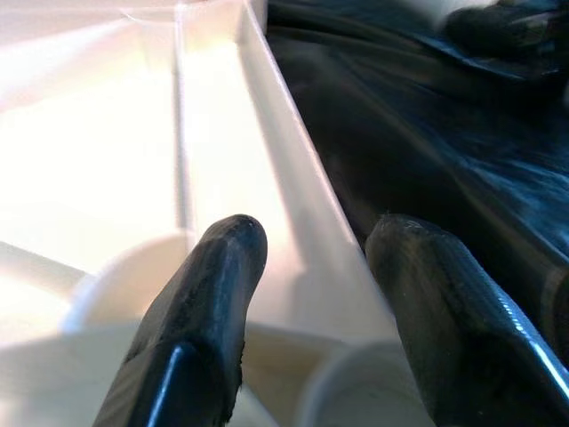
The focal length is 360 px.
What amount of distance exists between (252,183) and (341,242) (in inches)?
1.96

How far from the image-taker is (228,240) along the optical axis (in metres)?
0.08

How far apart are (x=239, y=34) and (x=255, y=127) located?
10.7 centimetres

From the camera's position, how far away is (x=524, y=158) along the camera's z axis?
20.5 centimetres

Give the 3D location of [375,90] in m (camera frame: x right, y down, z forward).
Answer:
(0.058, -0.081, 0.238)

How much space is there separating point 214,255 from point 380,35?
0.974 feet

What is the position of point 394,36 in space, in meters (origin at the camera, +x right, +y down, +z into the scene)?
(0.089, -0.149, 0.301)

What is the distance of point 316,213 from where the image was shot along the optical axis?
0.14 metres

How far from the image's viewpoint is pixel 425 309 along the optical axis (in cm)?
6.9

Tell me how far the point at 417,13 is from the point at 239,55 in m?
0.17

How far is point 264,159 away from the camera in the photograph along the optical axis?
16.9 cm

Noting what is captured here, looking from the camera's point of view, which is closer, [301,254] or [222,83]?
[301,254]

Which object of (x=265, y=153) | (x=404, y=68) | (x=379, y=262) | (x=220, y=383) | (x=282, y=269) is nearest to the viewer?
(x=220, y=383)

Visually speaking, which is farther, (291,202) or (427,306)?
(291,202)

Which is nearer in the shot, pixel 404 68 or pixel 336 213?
pixel 336 213

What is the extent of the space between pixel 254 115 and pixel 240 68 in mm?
53

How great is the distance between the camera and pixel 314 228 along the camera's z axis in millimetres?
133

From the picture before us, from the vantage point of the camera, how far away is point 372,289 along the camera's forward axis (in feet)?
0.35

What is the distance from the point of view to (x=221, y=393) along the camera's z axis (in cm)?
6.3

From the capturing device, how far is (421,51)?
0.28 meters

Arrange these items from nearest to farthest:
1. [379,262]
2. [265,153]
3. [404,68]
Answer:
[379,262]
[265,153]
[404,68]

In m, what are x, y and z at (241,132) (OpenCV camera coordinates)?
(-0.024, -0.041, 0.182)

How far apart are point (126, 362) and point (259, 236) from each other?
4.4 centimetres
